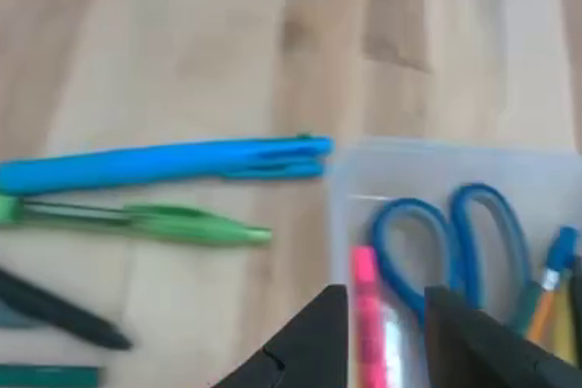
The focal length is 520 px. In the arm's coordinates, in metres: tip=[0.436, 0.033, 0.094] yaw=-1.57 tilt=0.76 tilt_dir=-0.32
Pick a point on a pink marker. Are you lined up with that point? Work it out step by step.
Pink marker: at (376, 344)
Spot straight below the gripper: (284, 355)
Error right in the image ≈ 0.035 m
Error up in the image ≈ 0.004 m
Image right, in the arm's axes = (cos(yaw), sin(yaw)) = (cos(-1.57), sin(-1.57)) = (0.001, -1.000)
Image up, in the arm's axes = (-sin(yaw), cos(yaw)) = (1.000, 0.001)
Move = error right × image right + error up × image up = 0.035 × (0.001, -1.000) + 0.004 × (1.000, 0.001) = (0.004, -0.035) m
Target = tip + move = (0.436, 0.033) + (0.004, -0.035) = (0.440, -0.002) m
Distance to move = √(0.004² + (-0.035)²) = 0.035 m
Lined up (within 0.02 m)? 0.035 ≥ 0.02, so no
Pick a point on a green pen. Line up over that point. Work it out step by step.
Green pen: at (70, 212)
Spot straight below the gripper: (284, 355)
Error right in the image ≈ -0.087 m
Error up in the image ≈ 0.050 m
Image right, in the arm's axes = (cos(yaw), sin(yaw)) = (cos(-1.57), sin(-1.57)) = (0.001, -1.000)
Image up, in the arm's axes = (-sin(yaw), cos(yaw)) = (1.000, 0.001)
Move = error right × image right + error up × image up = -0.087 × (0.001, -1.000) + 0.050 × (1.000, 0.001) = (0.050, 0.087) m
Target = tip + move = (0.436, 0.033) + (0.050, 0.087) = (0.486, 0.120) m
Distance to move = √(0.050² + 0.087²) = 0.100 m
Lined up to begin with (within 0.02 m)? 0.100 ≥ 0.02, so no
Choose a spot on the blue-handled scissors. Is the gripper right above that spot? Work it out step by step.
Blue-handled scissors: at (455, 238)
Spot straight below the gripper: (284, 355)
Error right in the image ≈ 0.073 m
Error up in the image ≈ 0.051 m
Image right, in the arm's axes = (cos(yaw), sin(yaw)) = (cos(-1.57), sin(-1.57)) = (0.001, -1.000)
Image up, in the arm's axes = (-sin(yaw), cos(yaw)) = (1.000, 0.001)
Move = error right × image right + error up × image up = 0.073 × (0.001, -1.000) + 0.051 × (1.000, 0.001) = (0.051, -0.073) m
Target = tip + move = (0.436, 0.033) + (0.051, -0.073) = (0.487, -0.040) m
Distance to move = √(0.051² + (-0.073)²) = 0.089 m
Lined up (within 0.02 m)? 0.089 ≥ 0.02, so no
